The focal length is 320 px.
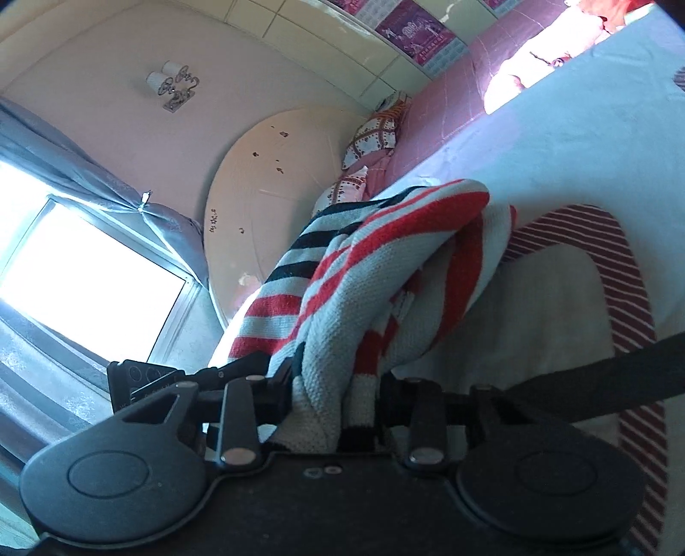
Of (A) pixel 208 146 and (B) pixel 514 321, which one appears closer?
(B) pixel 514 321

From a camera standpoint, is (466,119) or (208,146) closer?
(466,119)

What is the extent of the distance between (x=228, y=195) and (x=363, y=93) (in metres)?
1.584

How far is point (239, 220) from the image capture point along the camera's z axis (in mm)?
1418

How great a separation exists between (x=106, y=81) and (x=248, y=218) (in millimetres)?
1324

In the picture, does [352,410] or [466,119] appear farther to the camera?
[466,119]

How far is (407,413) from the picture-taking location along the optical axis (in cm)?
8.9

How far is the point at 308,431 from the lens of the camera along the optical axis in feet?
0.291

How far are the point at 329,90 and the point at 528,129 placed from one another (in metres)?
2.436

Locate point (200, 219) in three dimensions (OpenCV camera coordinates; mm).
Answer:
(-636, -342, 1376)

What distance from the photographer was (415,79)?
6.597 ft

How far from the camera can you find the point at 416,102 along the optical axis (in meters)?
1.628

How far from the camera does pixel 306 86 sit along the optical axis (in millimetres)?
2038

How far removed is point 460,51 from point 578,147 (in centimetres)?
235.2

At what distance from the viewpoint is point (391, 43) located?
180.9cm

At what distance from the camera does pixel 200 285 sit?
133.7 cm

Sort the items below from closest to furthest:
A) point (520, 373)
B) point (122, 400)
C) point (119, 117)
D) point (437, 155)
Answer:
1. point (520, 373)
2. point (122, 400)
3. point (437, 155)
4. point (119, 117)

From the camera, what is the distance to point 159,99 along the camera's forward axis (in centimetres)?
138.8

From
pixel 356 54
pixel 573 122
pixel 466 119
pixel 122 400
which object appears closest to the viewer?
pixel 573 122

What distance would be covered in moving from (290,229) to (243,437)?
1.544 metres

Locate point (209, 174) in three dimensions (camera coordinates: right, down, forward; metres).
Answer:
(-0.650, -0.601, 1.461)

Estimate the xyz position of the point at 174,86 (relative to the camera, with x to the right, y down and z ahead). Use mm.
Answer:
(-912, -1154, 1347)

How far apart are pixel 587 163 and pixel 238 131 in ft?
6.047
